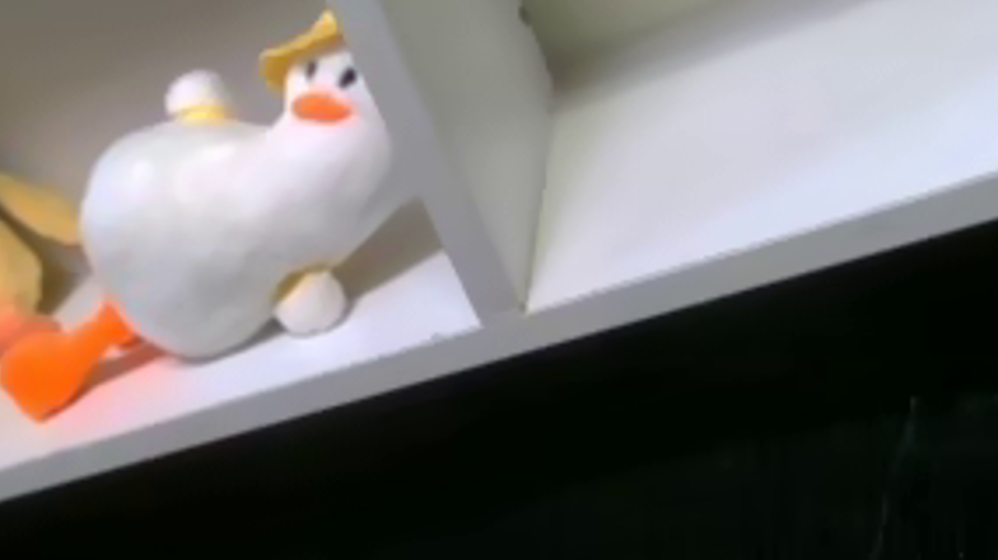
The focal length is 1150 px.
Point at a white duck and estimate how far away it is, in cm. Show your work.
Pixel: (232, 204)
Opposite edges: (140, 133), (233, 345)
Apparent span = √((233 − 140)² + (345 − 133)²) = 232 px
True span ≈ 7.4 cm
Depth = focal length × true span ÷ apparent span = 1150 × 7.4 ÷ 232 = 36.7 cm
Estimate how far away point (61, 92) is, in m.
0.493
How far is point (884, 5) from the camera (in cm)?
38.3
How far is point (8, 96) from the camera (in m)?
0.498
